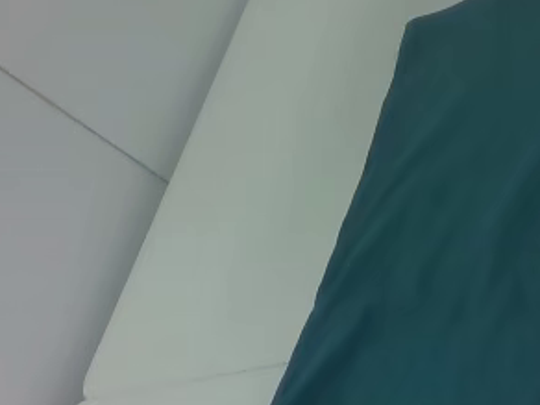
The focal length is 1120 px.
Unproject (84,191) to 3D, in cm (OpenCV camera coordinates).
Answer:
(-16.2, -1.0, 98.6)

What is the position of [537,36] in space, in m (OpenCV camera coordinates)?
(0.161, -0.101, 0.673)

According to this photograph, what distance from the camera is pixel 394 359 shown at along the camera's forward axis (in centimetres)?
60.7

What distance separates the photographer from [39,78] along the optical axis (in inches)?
38.57

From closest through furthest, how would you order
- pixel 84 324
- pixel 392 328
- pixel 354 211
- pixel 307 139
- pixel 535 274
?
pixel 535 274, pixel 392 328, pixel 354 211, pixel 307 139, pixel 84 324

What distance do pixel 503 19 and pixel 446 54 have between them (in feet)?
0.16

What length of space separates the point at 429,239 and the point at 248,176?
0.910 ft

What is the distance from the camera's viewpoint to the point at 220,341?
0.78 metres

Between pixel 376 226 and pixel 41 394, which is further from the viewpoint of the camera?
pixel 41 394

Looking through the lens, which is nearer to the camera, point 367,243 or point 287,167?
point 367,243

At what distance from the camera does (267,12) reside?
3.507ft

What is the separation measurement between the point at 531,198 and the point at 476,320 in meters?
0.07

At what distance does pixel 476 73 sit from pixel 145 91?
1.363 feet

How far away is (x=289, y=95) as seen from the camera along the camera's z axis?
3.014 ft

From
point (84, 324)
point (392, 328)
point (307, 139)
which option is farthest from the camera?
point (84, 324)

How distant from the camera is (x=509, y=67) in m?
0.68

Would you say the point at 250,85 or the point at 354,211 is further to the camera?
the point at 250,85

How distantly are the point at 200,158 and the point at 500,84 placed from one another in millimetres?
386

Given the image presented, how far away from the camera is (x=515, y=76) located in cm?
66.6

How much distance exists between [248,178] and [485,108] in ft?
0.87

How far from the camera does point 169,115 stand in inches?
41.29

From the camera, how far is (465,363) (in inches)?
22.00

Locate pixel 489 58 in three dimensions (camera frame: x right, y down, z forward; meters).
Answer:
(0.138, -0.091, 0.703)
